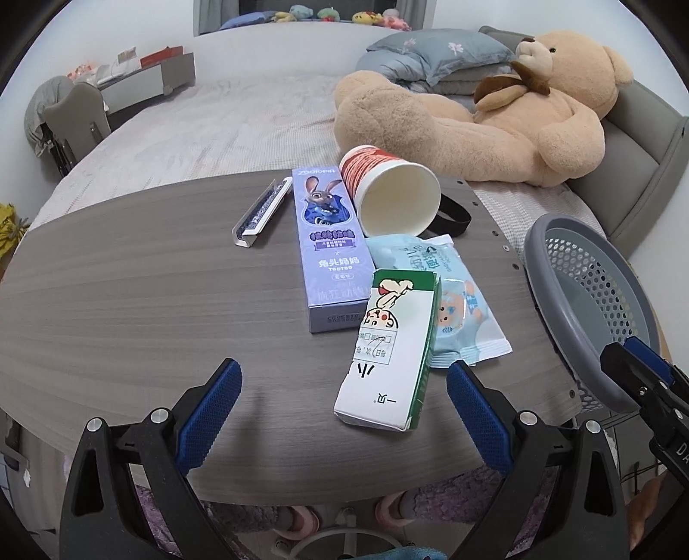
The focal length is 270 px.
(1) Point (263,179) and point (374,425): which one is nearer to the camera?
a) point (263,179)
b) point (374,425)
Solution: b)
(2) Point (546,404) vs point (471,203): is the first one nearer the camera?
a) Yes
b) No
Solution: a)
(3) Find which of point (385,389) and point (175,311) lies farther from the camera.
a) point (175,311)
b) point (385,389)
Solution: a)
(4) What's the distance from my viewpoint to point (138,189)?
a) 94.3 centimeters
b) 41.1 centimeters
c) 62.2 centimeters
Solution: b)
